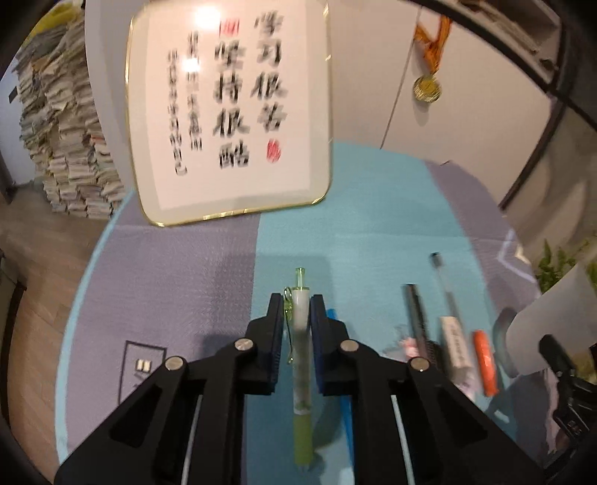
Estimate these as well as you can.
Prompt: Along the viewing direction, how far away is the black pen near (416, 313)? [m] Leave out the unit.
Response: 0.164

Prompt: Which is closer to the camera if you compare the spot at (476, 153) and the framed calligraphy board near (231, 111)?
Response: framed calligraphy board near (231, 111)

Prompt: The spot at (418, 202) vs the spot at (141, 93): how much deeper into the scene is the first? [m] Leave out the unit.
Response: 0.131

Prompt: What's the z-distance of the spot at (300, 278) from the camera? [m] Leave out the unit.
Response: 0.154

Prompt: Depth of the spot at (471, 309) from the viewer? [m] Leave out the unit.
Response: 0.176

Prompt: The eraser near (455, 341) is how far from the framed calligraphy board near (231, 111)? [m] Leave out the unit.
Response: 0.268

